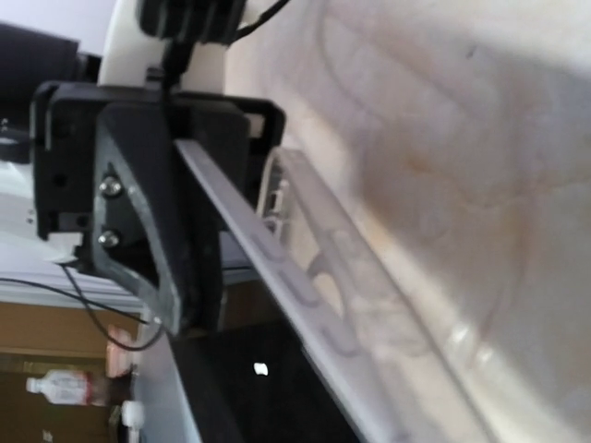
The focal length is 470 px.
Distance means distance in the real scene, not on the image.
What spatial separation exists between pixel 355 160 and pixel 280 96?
130 millimetres

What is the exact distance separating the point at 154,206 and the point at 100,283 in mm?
802

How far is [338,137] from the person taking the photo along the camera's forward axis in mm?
243

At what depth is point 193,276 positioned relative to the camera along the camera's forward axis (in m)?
0.12

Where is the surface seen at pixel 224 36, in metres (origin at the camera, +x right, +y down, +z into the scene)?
(-0.022, -0.062, 0.151)

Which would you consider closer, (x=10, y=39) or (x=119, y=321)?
(x=10, y=39)

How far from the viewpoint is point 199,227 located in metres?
0.12

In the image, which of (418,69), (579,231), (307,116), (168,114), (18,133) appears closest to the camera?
(579,231)

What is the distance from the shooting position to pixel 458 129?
16.0 centimetres

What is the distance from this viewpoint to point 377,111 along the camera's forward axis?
0.692 ft

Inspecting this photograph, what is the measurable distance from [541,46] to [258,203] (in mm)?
133

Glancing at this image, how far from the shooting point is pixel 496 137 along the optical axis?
14.3cm

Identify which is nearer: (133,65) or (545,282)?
(545,282)

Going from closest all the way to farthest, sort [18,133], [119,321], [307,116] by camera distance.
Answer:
[18,133]
[307,116]
[119,321]

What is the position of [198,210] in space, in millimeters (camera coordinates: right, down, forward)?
(-25, -3, 127)

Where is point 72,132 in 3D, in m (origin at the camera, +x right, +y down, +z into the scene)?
(-0.075, -0.031, 0.152)

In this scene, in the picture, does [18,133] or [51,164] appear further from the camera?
[18,133]

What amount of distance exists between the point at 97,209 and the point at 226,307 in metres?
0.08

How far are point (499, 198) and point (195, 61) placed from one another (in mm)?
119

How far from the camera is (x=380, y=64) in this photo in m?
0.21

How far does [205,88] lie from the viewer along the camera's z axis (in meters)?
0.18

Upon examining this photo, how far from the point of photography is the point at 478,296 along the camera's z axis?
0.470ft

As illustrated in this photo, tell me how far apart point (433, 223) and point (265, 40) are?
273mm
